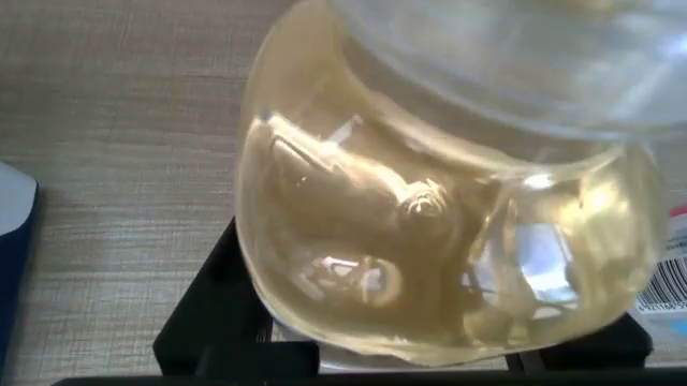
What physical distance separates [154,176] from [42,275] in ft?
0.243

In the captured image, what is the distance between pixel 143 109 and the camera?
0.227m

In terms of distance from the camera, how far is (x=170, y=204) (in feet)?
0.674

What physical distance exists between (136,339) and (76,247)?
0.061 metres

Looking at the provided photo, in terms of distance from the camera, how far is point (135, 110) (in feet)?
0.741

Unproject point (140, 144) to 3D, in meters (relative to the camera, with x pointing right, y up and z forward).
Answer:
(-0.126, 0.029, 0.217)

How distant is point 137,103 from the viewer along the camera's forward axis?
0.228 metres

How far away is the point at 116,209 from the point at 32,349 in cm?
7.6

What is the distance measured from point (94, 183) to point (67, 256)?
0.043 m

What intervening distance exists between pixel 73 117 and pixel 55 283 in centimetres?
10.4

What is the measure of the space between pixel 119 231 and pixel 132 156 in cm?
4.8

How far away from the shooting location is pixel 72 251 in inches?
7.34

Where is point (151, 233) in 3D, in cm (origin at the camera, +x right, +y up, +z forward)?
(-10.8, -2.4, 19.7)

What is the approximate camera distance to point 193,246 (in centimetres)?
19.8

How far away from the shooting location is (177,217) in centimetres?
20.3

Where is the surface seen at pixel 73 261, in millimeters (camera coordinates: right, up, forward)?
(-143, -38, 185)

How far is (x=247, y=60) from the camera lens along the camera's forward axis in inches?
9.93

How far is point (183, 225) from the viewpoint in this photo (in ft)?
0.663
